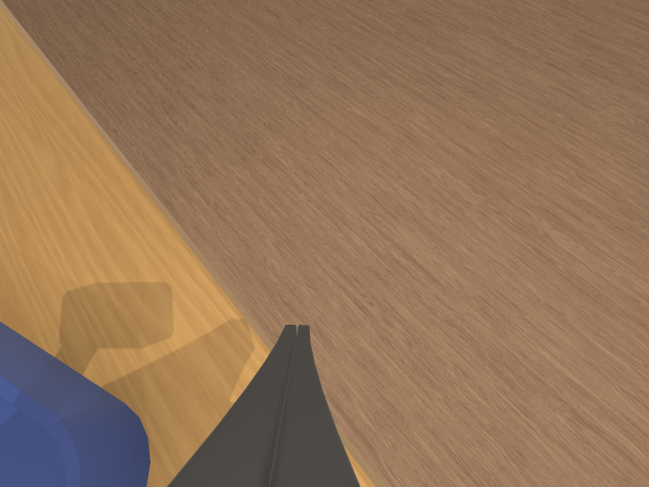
Q1. distance gripper fingertips→the point at (176, 445)? In centimeters, please. Round it. Number only.
A1. 10

Q2. I need the approach-axis distance from the fingertips to the point at (7, 319). In centimeters, please. Round it. Number only.
A2. 7

Q3. Are my fingertips within 23 centimeters of the point at (89, 429)?
A3. Yep

Q4. left or right for the point at (7, 319)
A4. left

